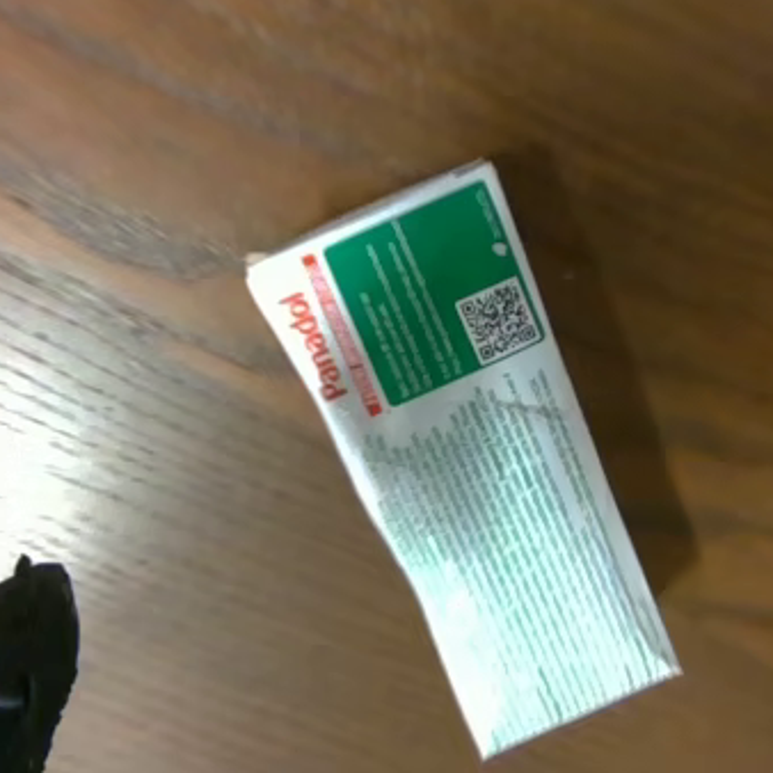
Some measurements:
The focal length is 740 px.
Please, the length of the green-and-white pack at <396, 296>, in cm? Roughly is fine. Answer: 12 centimetres, roughly.
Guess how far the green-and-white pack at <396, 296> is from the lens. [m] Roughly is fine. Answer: The depth is 0.14 metres.
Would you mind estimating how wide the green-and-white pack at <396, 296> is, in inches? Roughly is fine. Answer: About 2 inches, judging by the image.
